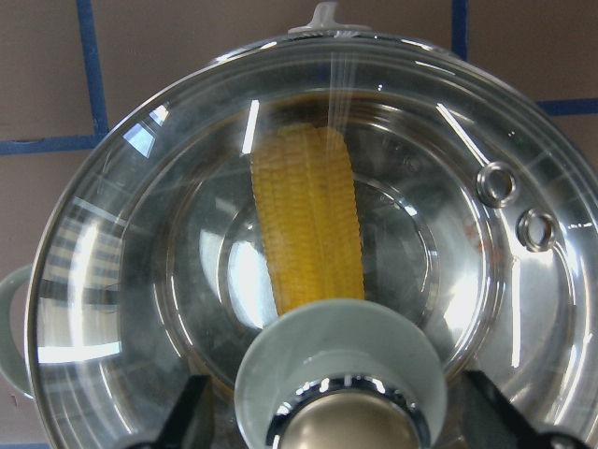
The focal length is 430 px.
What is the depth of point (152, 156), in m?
0.170
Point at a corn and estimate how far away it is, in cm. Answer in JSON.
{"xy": [302, 175], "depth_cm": 20.1}
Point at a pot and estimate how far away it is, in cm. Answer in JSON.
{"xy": [166, 299], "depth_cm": 23.4}
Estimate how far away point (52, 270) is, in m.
0.170
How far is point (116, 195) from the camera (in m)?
0.172
